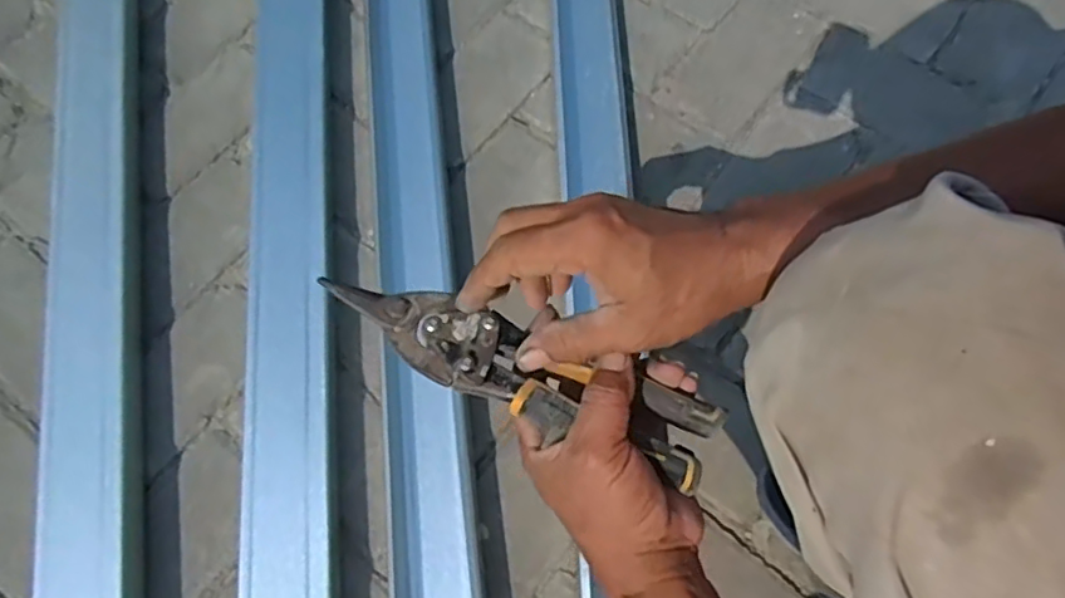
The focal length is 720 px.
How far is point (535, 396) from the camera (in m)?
0.402
